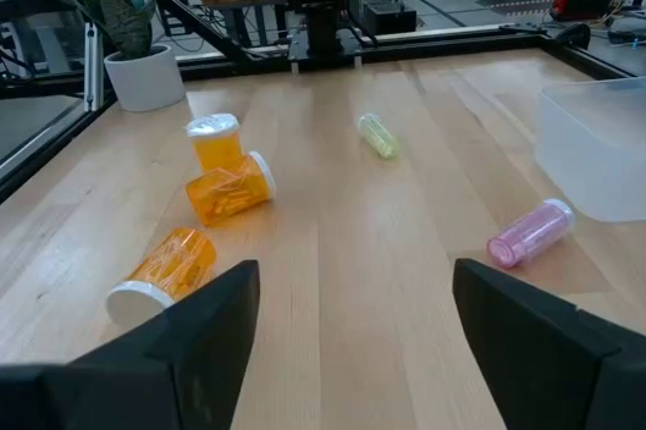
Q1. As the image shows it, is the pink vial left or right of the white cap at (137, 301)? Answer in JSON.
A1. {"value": "right"}

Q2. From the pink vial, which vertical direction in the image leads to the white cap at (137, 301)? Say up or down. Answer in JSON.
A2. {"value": "down"}

